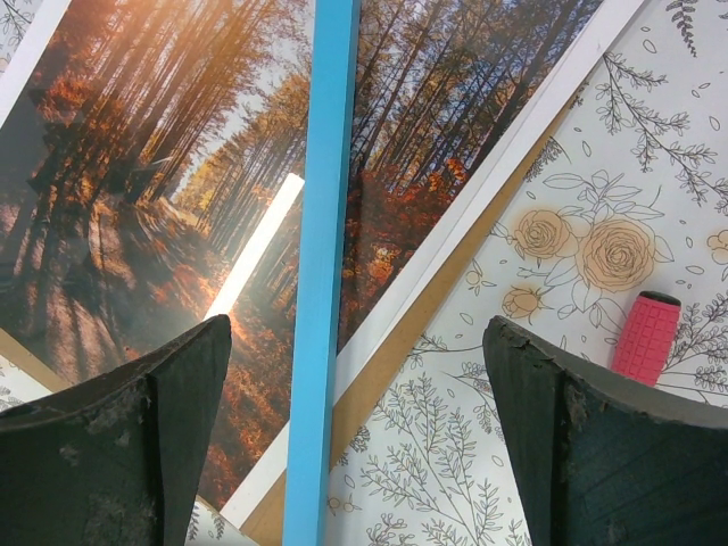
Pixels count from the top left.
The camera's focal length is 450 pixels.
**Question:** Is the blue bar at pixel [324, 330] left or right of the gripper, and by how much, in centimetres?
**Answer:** Left by 1.7 cm

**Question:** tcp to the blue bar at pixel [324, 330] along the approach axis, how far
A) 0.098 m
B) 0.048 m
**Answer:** B) 0.048 m

